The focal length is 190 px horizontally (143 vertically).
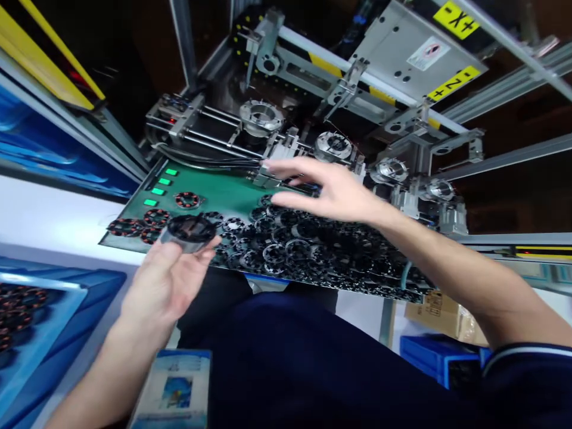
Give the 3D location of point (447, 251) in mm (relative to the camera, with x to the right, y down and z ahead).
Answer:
(205, 62, 237)

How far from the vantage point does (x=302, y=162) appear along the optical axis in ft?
0.78

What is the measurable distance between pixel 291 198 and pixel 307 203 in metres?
0.02

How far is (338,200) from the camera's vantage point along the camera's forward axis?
0.23m

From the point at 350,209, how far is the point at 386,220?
0.05 meters

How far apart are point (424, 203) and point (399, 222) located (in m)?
0.66

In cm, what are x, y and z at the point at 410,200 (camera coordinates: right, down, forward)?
(32.3, -4.8, 48.5)

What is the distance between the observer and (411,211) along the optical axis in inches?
18.70

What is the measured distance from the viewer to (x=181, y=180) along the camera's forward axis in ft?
1.53

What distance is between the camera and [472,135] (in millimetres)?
457

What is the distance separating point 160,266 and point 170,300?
7.3 cm

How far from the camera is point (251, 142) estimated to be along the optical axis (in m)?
0.48

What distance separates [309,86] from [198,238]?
0.54 m

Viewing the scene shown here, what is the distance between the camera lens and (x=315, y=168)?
23.3 centimetres

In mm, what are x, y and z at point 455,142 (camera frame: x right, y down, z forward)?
(458, -259, 506)

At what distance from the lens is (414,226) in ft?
0.77

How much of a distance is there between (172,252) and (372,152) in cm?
90.5

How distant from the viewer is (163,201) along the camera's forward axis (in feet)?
1.44
